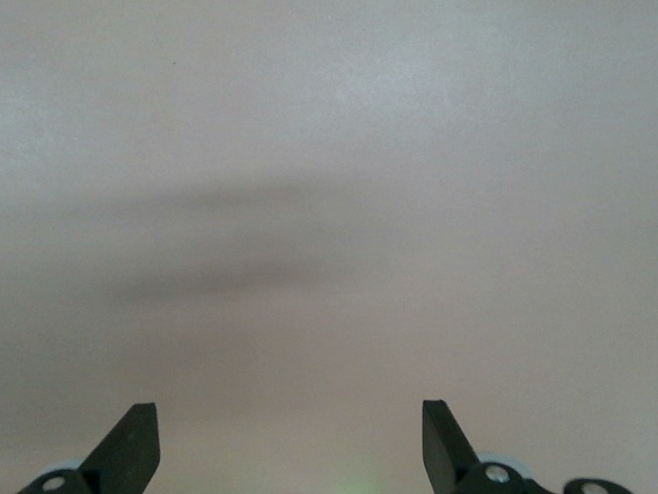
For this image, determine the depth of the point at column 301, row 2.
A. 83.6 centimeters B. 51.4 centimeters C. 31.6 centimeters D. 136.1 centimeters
B

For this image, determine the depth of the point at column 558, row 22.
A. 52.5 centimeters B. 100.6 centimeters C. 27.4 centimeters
A

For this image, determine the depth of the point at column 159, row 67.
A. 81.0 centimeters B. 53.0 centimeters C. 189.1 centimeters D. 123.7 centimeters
B

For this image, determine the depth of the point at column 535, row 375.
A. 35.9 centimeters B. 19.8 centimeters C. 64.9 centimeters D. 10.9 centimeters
C

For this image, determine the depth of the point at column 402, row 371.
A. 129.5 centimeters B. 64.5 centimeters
B

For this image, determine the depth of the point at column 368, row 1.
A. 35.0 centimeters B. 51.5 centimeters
B

